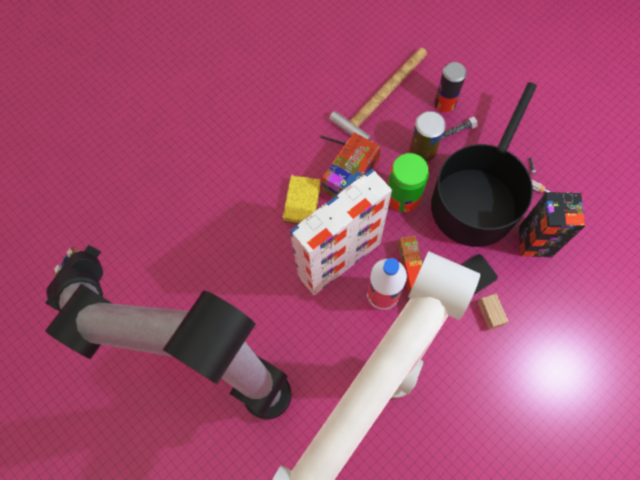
Between the spot at pixel (x=630, y=202) and the spot at pixel (x=178, y=315), which is further from where the shot was taken? The spot at pixel (x=630, y=202)
How far away does the bolt near (x=456, y=129) sit from the point where this was shot in meters? 1.43m
Distance between the spot at pixel (x=178, y=315) and the box near (x=350, y=164) please
(Unit: meters) 0.72m
